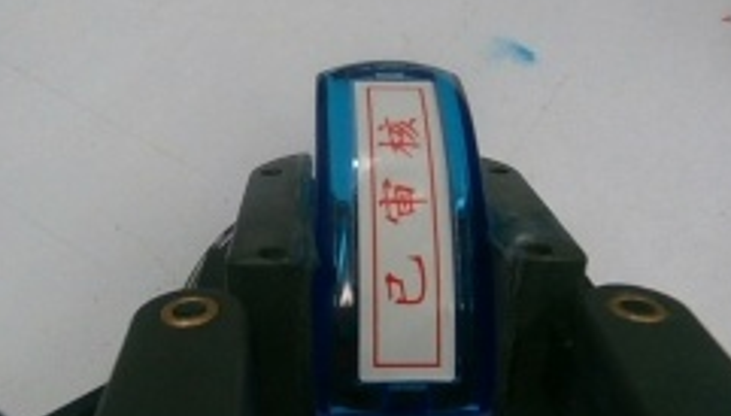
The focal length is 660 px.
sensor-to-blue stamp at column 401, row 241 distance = 90mm
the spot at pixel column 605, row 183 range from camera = 156mm
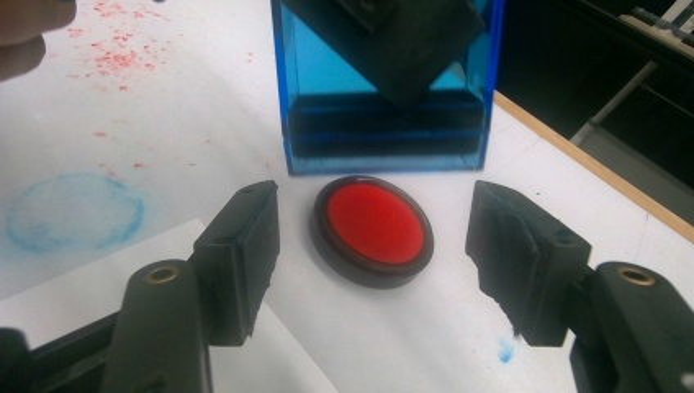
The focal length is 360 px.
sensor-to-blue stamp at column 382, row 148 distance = 94mm
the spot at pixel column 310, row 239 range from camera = 184mm
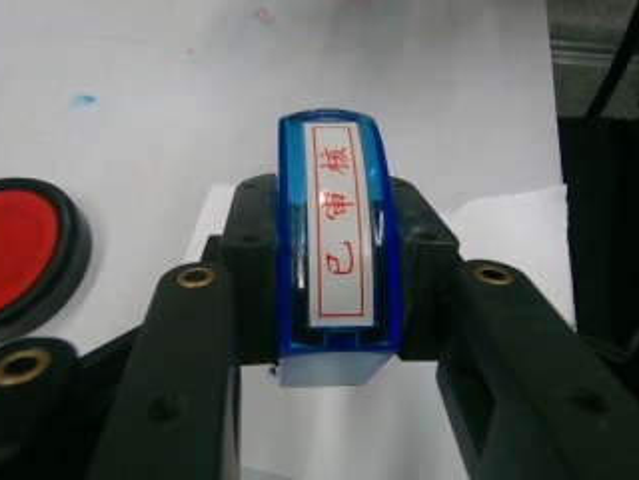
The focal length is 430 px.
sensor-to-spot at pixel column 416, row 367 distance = 149mm
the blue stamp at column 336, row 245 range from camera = 88mm
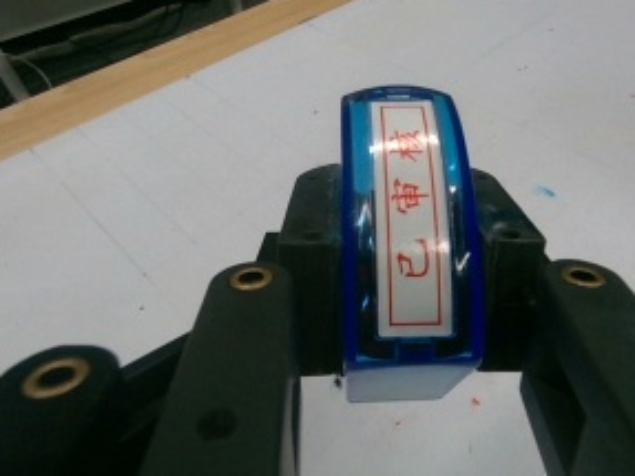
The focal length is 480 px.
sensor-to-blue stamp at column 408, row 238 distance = 86mm
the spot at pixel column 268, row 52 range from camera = 397mm
